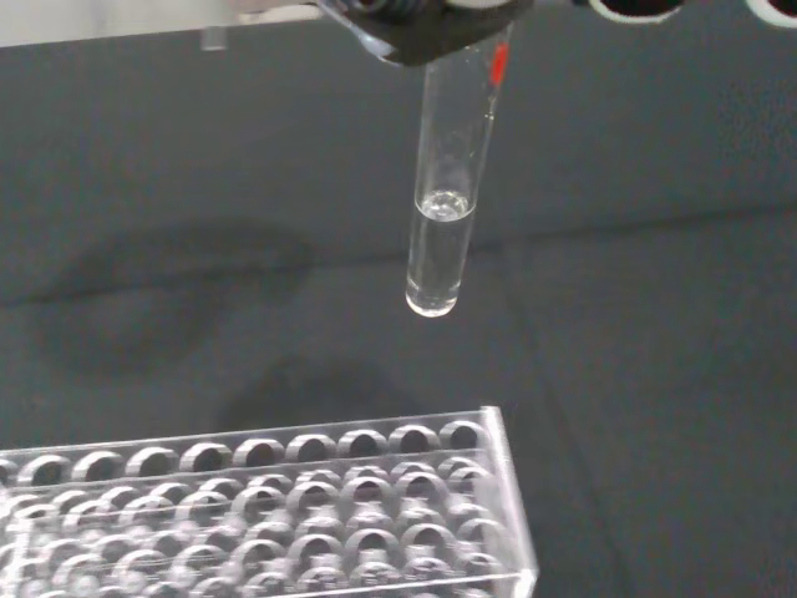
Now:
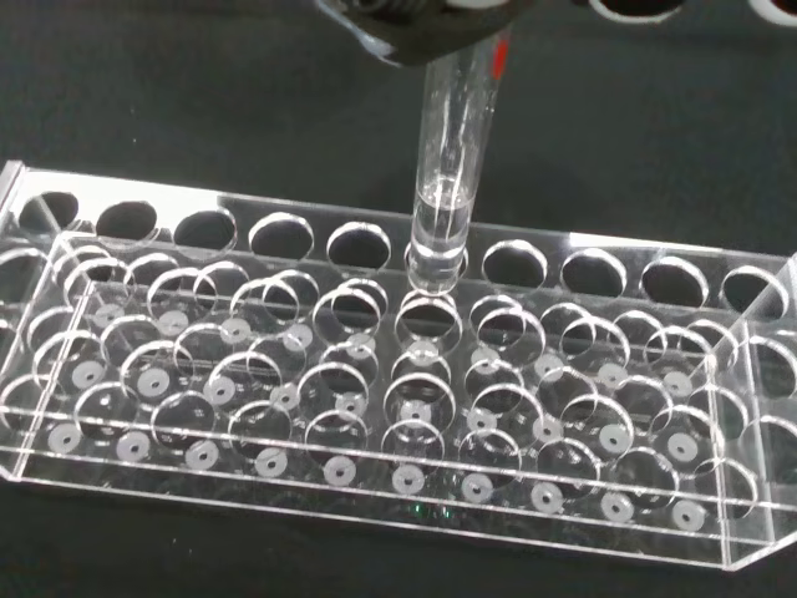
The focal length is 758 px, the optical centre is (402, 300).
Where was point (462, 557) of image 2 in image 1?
out of view
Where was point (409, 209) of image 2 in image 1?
[257, 411]
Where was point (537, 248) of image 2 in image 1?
[327, 432]
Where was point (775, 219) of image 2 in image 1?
[512, 366]
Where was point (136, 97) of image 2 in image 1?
[41, 369]
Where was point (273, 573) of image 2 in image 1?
out of view
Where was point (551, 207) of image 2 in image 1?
[358, 388]
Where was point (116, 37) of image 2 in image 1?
[20, 326]
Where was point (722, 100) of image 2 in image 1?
[468, 287]
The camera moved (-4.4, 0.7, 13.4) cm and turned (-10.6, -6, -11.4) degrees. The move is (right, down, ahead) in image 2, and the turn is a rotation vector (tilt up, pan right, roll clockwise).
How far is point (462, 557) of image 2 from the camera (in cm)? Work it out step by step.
Same point in image 1: out of view, so can't triangulate
Estimated depth ~ 25.2 cm
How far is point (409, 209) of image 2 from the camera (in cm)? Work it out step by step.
Same point in image 1: (257, 411)
Lens distortion: small
Corrected for the turn = (257, 411) rotated by (10.6, 6, 11.4) degrees = (334, 248)
Disparity in x = 334 - 409 = -75 px
Pixels from centre = 334 - 402 = -68 px
Depth = (focal length * move right - pixels from centre * move ahead) / disparity = (758 * (-4.4) - (-68) * 13.4) / (-75) = (-3335.2 - (-911.2)) / (-75) = -2424 / (-75) = 32.3 cm
